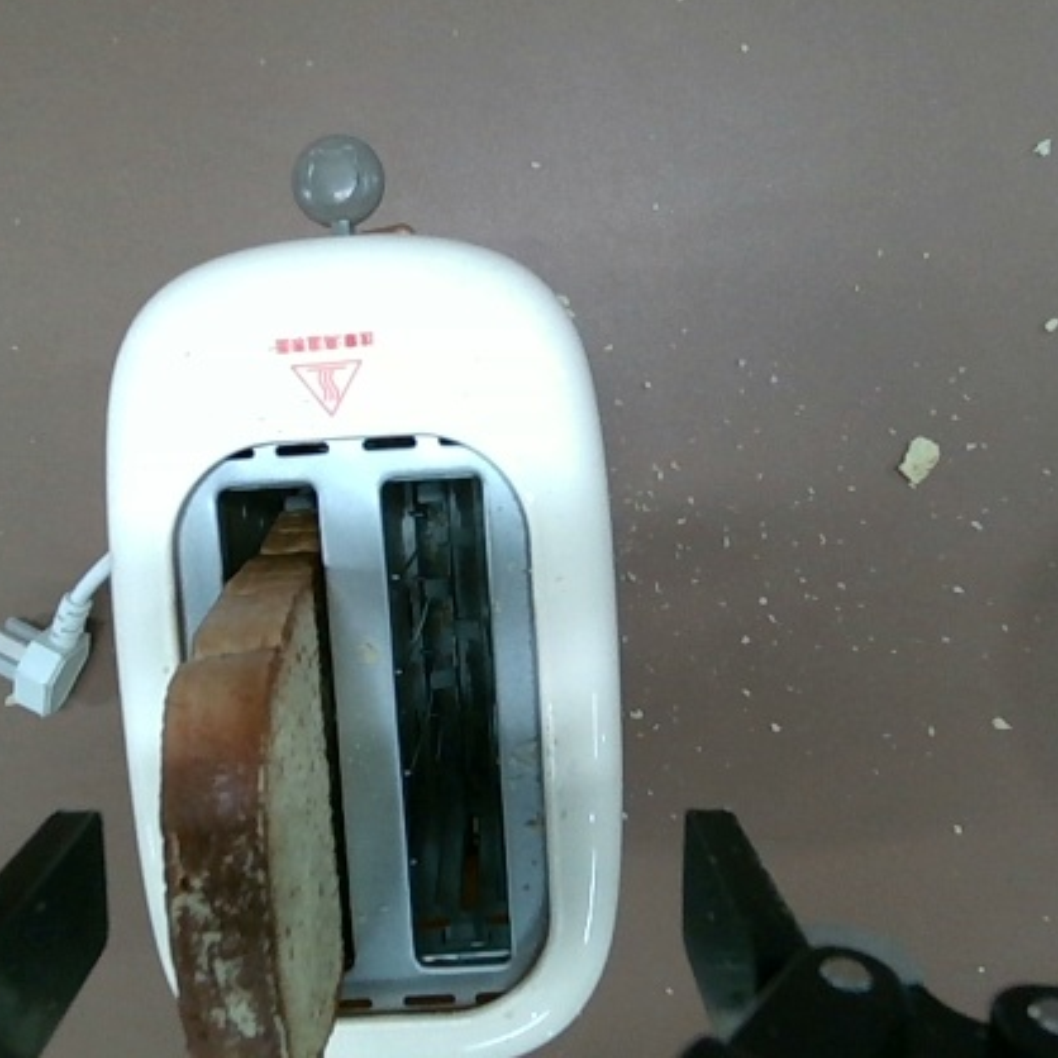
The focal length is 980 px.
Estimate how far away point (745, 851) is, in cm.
13.4
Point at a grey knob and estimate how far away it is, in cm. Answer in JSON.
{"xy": [340, 170], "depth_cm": 25.3}
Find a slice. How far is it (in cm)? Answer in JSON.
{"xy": [244, 811], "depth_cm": 17.6}
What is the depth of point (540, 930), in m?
0.252
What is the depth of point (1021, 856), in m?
0.409
